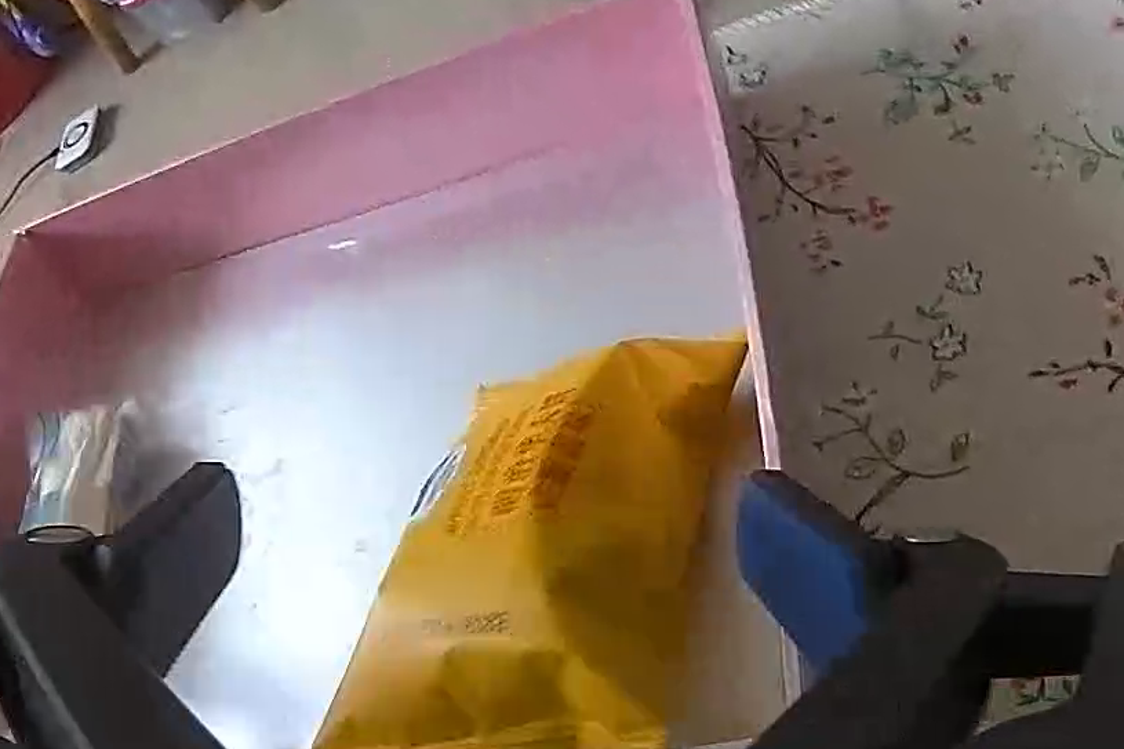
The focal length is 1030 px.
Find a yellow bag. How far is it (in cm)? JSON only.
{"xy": [530, 613], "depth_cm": 15.1}
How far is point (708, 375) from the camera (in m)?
0.206
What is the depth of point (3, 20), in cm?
129.7
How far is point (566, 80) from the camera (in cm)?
28.8
